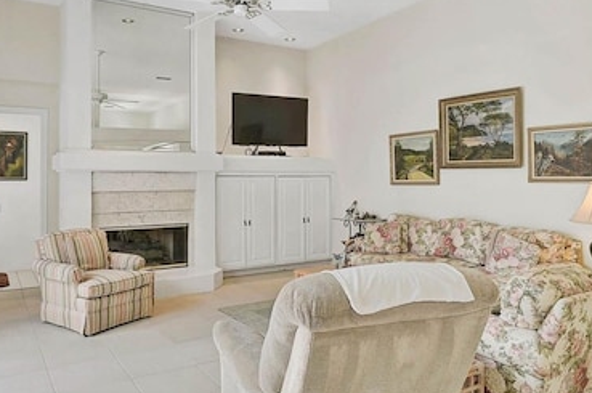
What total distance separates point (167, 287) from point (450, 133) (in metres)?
3.68

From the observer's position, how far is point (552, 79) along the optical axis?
466cm

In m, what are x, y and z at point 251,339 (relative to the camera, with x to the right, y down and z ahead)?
(-0.22, 0.67, 2.31)

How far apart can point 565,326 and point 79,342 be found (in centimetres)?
345

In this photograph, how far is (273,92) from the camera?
754 cm

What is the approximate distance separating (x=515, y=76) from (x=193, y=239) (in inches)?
158

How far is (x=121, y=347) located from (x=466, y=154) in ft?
13.0

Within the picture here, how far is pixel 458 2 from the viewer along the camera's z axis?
5.45 m

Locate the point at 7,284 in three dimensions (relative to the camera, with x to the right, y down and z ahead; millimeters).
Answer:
(-3557, 1082, 5789)

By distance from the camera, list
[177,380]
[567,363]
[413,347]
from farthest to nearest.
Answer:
[177,380] → [567,363] → [413,347]

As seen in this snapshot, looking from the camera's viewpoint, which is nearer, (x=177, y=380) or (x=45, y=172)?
(x=177, y=380)

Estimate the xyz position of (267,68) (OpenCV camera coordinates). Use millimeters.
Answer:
(-466, -1995, 7473)

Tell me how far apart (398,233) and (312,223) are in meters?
1.81

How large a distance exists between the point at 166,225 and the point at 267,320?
1965 mm

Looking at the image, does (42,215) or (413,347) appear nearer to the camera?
(413,347)

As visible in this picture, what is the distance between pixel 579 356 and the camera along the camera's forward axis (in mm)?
2595

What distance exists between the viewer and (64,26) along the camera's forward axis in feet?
17.7

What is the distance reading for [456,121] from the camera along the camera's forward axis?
5.52m

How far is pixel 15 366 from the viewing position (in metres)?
3.40

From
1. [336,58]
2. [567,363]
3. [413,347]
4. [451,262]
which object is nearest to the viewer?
[413,347]

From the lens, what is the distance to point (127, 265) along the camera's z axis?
4.73 m

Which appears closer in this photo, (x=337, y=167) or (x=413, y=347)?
(x=413, y=347)

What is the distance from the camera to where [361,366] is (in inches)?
69.6
